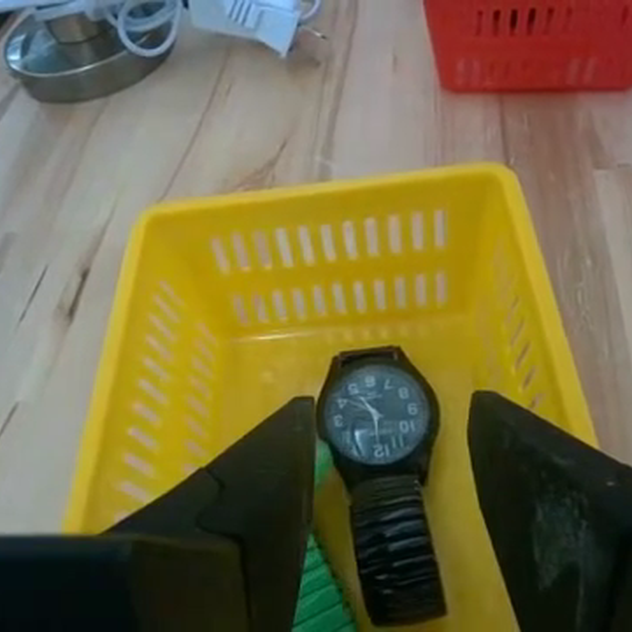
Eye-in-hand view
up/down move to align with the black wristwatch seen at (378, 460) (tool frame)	4 cm down
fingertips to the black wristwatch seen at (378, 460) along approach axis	4 cm
